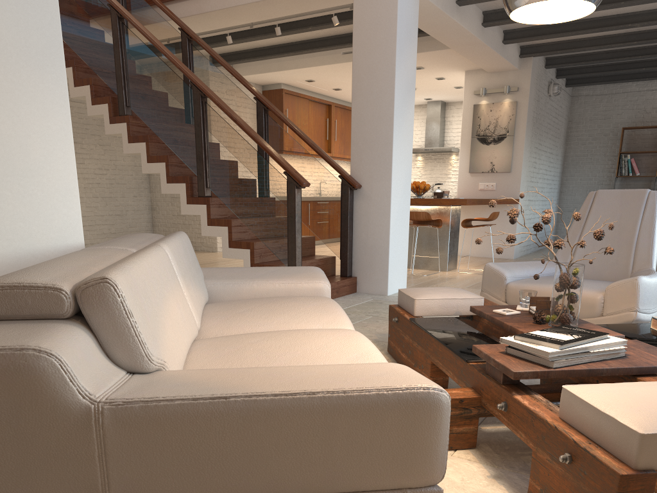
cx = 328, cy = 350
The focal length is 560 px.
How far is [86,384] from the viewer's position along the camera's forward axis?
119 cm

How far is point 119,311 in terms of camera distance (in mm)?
1365

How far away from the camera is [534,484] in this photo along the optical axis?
5.68ft

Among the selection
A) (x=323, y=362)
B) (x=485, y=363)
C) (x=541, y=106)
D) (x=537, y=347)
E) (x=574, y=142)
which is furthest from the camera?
(x=574, y=142)

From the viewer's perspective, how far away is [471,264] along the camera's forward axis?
26.5 feet

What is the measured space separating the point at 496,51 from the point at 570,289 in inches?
240

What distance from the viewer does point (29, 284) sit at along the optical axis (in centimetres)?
132

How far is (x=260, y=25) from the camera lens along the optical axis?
658 cm

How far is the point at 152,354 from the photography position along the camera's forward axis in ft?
4.70

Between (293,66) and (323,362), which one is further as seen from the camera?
(293,66)

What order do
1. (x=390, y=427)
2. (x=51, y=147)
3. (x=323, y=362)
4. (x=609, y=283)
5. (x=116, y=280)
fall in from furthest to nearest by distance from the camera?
(x=609, y=283) > (x=51, y=147) > (x=323, y=362) > (x=116, y=280) > (x=390, y=427)

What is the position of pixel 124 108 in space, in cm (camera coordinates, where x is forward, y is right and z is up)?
(544, -199, 235)

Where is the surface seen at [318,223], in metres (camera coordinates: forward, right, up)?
(5.66, -0.10, 1.29)

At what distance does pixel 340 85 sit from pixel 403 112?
17.1ft

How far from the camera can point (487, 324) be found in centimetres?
310

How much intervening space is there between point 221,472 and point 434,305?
208 centimetres

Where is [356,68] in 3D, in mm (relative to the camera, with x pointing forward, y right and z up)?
(5146, 257, 2597)

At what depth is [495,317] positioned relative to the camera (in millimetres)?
2674

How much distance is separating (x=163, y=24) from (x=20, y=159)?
4.77 m

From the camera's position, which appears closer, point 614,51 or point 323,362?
point 323,362

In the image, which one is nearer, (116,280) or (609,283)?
(116,280)

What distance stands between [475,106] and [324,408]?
28.4 ft

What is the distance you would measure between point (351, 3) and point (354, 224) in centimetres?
280
